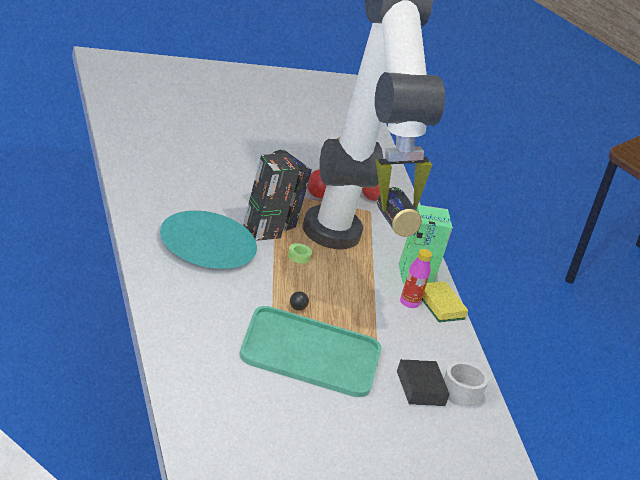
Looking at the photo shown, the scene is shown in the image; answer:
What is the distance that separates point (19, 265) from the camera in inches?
214.09

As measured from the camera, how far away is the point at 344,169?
4.60 m

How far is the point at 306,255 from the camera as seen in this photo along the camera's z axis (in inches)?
182.17

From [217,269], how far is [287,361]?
1.107 ft

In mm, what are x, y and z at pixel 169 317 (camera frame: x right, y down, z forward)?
(-323, 167, 4343)

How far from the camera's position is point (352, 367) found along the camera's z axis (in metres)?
4.34

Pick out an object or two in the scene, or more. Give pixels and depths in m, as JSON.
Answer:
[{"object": "box", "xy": [422, 382], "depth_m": 4.305}, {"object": "tray", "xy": [311, 351], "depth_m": 4.357}]

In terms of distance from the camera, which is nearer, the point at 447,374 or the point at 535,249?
the point at 447,374

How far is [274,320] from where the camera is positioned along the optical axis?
14.494ft

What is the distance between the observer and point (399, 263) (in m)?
4.71

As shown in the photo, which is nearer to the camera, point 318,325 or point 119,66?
point 318,325

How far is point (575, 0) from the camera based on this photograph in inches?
292.96

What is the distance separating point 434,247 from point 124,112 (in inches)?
35.42

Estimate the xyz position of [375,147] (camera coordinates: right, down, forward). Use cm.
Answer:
(12.7, -21.2, 463.8)

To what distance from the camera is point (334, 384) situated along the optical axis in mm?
4262

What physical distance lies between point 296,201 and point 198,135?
0.42m

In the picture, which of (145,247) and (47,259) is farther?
(47,259)

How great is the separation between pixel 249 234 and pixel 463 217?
1643 mm
